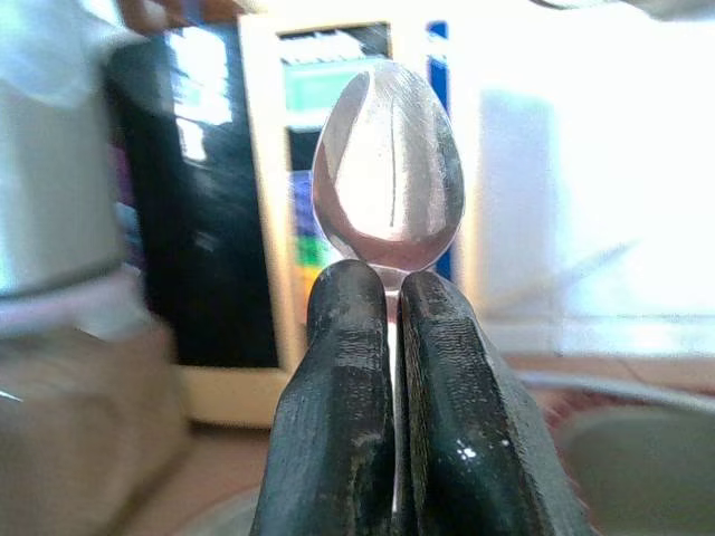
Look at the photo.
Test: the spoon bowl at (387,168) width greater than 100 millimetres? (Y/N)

N

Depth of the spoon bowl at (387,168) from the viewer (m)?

I'd estimate 0.111 metres.

